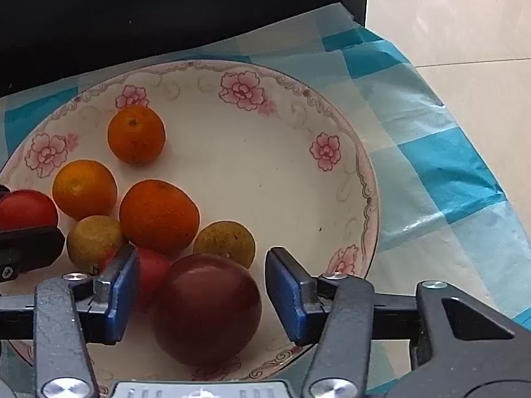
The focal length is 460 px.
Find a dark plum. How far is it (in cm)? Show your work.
Location: (206, 309)
Edges: (159, 283), (252, 339)
Size in the image = √((252 − 159)² + (339 − 283)²) = 109 px
Actual size ≈ 3.8 cm
Depth = focal length × actual size ÷ size in the image = 460 × 3.8 ÷ 109 = 16.0 cm
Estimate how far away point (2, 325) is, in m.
0.083
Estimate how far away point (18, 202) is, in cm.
18.2
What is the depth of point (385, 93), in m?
0.258
